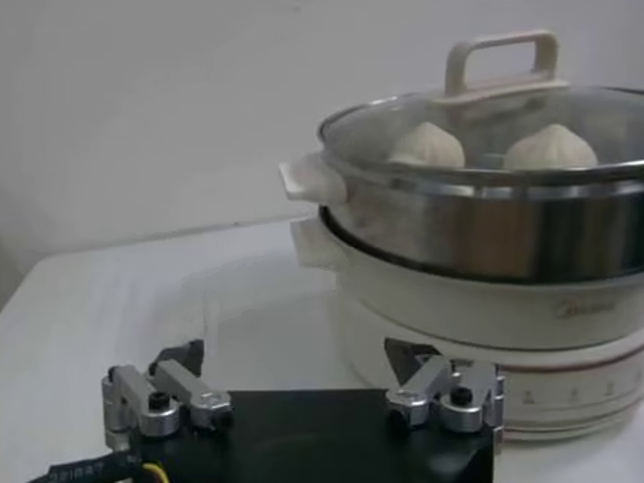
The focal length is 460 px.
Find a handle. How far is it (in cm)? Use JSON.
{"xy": [540, 81], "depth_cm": 35.7}
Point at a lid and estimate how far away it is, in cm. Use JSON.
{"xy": [643, 132], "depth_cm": 30.4}
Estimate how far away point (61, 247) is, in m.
0.775
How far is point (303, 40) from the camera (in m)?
0.684
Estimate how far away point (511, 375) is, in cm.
31.4
